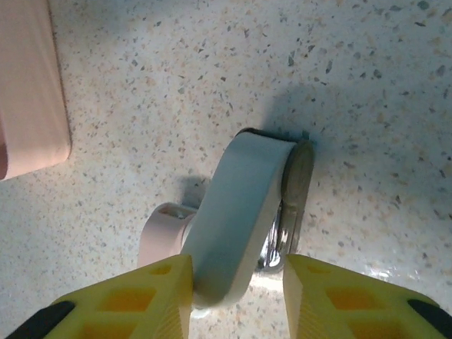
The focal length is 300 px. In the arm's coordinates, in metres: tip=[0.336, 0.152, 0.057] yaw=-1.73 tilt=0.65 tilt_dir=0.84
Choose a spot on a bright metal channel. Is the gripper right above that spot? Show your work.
Bright metal channel: at (272, 245)
Going straight down, the gripper lands at: (237, 269)
Offset right in the image ≈ -0.004 m
Offset up in the image ≈ -0.006 m (measured parallel to the ground, though from here the point appears above the landing spot)
Image right, in the arm's axes = (cos(yaw), sin(yaw)) = (cos(-1.73), sin(-1.73)) = (-0.159, -0.987)
Image up, in the arm's axes = (-sin(yaw), cos(yaw)) = (0.987, -0.159)
Move = offset right × image right + offset up × image up = -0.004 × (-0.159, -0.987) + (-0.006) × (0.987, -0.159) = (-0.005, 0.005) m
New position = tip + move = (0.336, 0.152) + (-0.005, 0.005) = (0.331, 0.157) m
Length of the move = √((-0.005)² + 0.005²) = 0.007 m
Lined up (within 0.02 m)? 0.007 < 0.02, so yes
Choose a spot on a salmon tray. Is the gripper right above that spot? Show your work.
Salmon tray: at (24, 85)
Going straight down, the gripper lands at: (237, 269)
Offset right in the image ≈ -0.173 m
Offset up in the image ≈ 0.069 m
Image right, in the arm's axes = (cos(yaw), sin(yaw)) = (cos(-1.73), sin(-1.73)) = (-0.159, -0.987)
Image up, in the arm's axes = (-sin(yaw), cos(yaw)) = (0.987, -0.159)
Move = offset right × image right + offset up × image up = -0.173 × (-0.159, -0.987) + 0.069 × (0.987, -0.159) = (0.096, 0.160) m
New position = tip + move = (0.336, 0.152) + (0.096, 0.160) = (0.432, 0.312) m
Length of the move = √(0.096² + 0.160²) = 0.187 m
Lined up (within 0.02 m)? 0.187 ≥ 0.02, so no
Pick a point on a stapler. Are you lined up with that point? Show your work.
Stapler: at (236, 216)
Going straight down, the gripper lands at: (237, 269)
Offset right in the image ≈ -0.003 m
Offset up in the image ≈ 0.015 m
Image right, in the arm's axes = (cos(yaw), sin(yaw)) = (cos(-1.73), sin(-1.73)) = (-0.159, -0.987)
Image up, in the arm's axes = (-sin(yaw), cos(yaw)) = (0.987, -0.159)
Move = offset right × image right + offset up × image up = -0.003 × (-0.159, -0.987) + 0.015 × (0.987, -0.159) = (0.015, 0.001) m
New position = tip + move = (0.336, 0.152) + (0.015, 0.001) = (0.351, 0.153) m
Length of the move = √(0.015² + 0.001²) = 0.015 m
Lined up (within 0.02 m)? 0.015 < 0.02, so yes
